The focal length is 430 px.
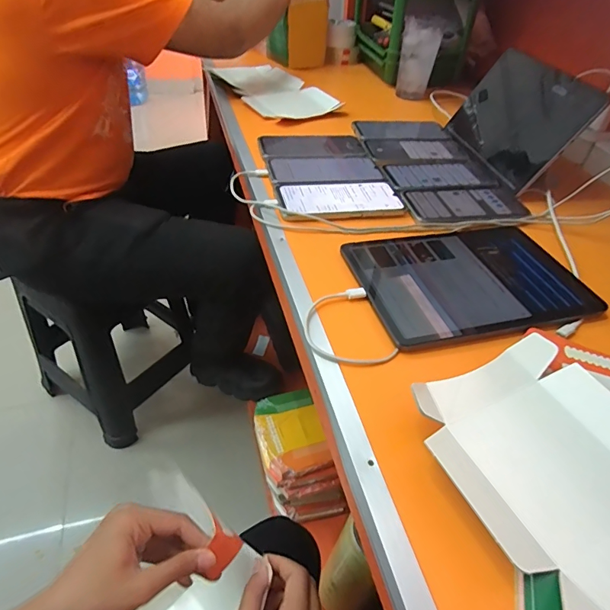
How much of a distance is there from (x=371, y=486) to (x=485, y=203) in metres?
0.462

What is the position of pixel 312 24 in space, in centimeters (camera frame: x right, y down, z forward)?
(1.7, -66.5, 101.4)

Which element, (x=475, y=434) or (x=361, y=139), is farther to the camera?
(x=361, y=139)

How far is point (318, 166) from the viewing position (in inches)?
25.37

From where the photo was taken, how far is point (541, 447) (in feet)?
1.094

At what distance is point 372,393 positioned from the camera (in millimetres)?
368

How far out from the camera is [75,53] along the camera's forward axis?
2.313 ft

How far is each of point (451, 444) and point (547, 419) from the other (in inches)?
3.83

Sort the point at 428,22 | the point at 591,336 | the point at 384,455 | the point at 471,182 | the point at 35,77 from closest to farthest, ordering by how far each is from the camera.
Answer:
the point at 384,455
the point at 591,336
the point at 471,182
the point at 35,77
the point at 428,22

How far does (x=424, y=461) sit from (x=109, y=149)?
822mm

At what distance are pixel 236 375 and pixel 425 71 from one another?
85.0 centimetres

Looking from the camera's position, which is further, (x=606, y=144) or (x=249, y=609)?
(x=606, y=144)

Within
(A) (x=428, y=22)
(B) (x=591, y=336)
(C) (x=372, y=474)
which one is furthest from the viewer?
(A) (x=428, y=22)

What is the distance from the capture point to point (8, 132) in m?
0.750

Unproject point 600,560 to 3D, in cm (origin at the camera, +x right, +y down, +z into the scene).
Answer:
(19.0, 16.4, 27.5)

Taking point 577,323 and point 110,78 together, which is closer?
point 577,323

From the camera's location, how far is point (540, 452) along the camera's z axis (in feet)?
1.082

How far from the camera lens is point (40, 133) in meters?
0.750

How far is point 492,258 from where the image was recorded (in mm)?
511

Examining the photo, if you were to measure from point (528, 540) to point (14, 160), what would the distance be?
0.905 metres

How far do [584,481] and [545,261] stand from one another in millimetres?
288

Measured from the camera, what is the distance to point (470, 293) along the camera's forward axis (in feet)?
1.498

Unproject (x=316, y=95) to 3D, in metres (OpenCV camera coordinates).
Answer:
(0.024, -0.447, 0.913)
